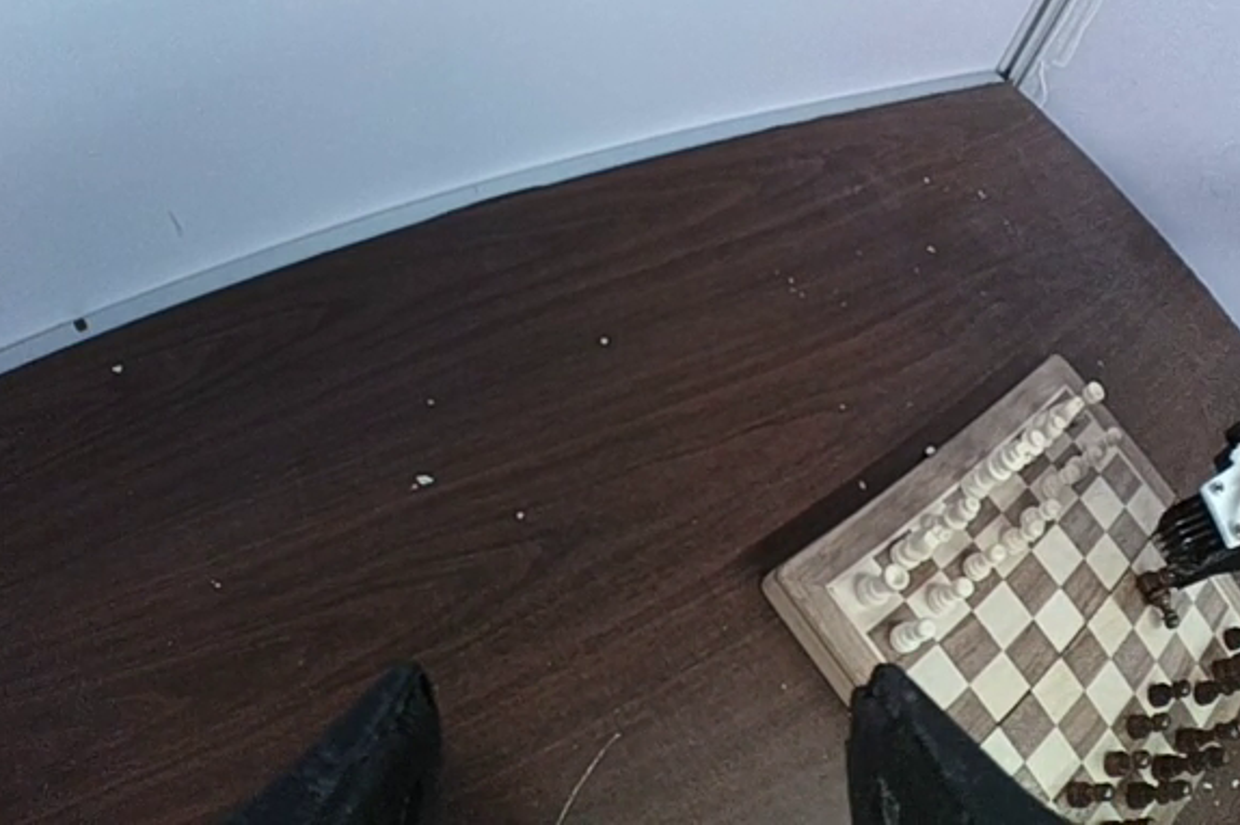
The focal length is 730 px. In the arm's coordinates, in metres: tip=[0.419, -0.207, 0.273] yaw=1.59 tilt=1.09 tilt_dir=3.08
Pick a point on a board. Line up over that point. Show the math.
Board: pixel (1053, 620)
Going straight down, the gripper lands at: (560, 777)
Error right in the image ≈ 0.274 m
Error up in the image ≈ 0.068 m
Image right, in the arm's axes = (cos(yaw), sin(yaw)) = (cos(1.59), sin(1.59)) = (-0.019, 1.000)
Image up, in the arm's axes = (-sin(yaw), cos(yaw)) = (-1.000, -0.019)
Move = error right * image right + error up * image up = 0.274 * (-0.019, 1.000) + 0.068 * (-1.000, -0.019) = (-0.073, 0.273) m
Target = tip + move = (0.419, -0.207) + (-0.073, 0.273) = (0.346, 0.066) m
Distance to move = sqrt((-0.073)^2 + 0.273^2) = 0.283 m
Lined up already (within 0.02 m)? 0.283 >= 0.02, so no
